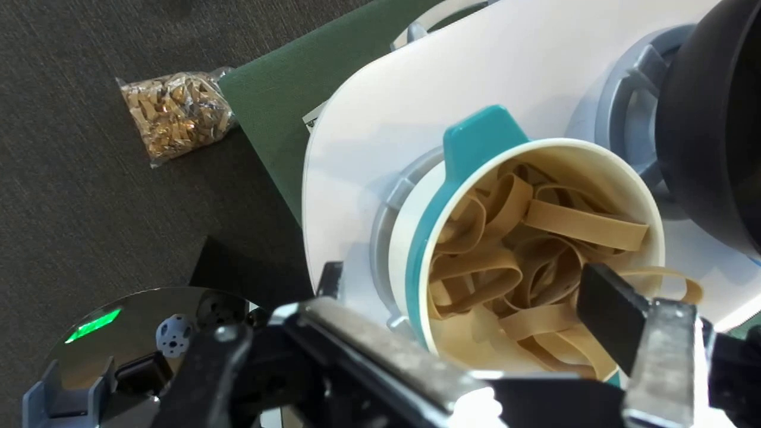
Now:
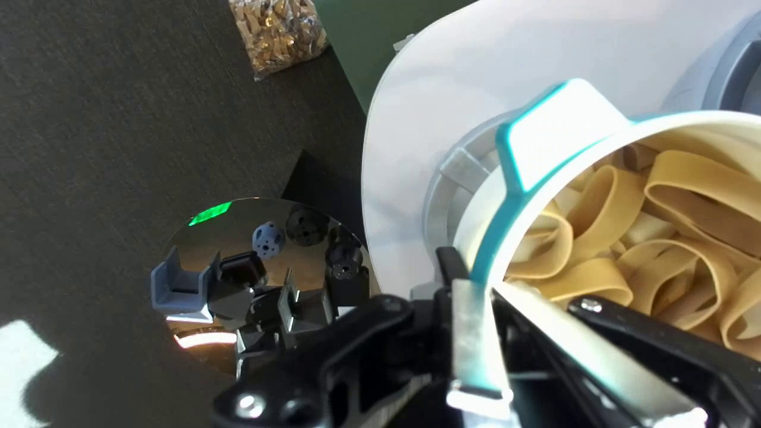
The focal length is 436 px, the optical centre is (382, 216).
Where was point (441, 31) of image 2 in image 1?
[372, 72]
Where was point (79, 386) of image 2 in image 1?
out of view
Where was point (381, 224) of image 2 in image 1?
hidden
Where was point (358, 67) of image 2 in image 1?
[269, 142]
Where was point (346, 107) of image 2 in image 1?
[253, 188]
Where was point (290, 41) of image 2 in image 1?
[190, 126]
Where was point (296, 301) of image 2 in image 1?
hidden
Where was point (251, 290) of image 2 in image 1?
[155, 398]
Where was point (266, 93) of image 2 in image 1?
[164, 180]
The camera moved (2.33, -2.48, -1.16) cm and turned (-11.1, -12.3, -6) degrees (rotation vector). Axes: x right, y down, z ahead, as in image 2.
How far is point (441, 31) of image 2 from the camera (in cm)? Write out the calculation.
Same point in image 1: (372, 72)
Lens distortion: small
Without the rotation = (372, 72) rotated by (11.1, 12.3, 6) degrees = (492, -29)
Disparity in y = -29 − 31 = -60 px
Pixels from centre = -29 − 216 = -245 px
Depth = (focal length × move down − pixels from centre × move ahead) ÷ disparity = (436 × (-2.48) − (-245) × (-1.16)) ÷ (-60) = (-1081.28 − 284.2) ÷ (-60) = -1365.48 ÷ (-60) = 22.8 cm
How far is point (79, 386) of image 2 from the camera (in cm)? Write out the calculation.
Same point in image 1: out of view, so can't triangulate
Estimated depth ≈ 141.3 cm
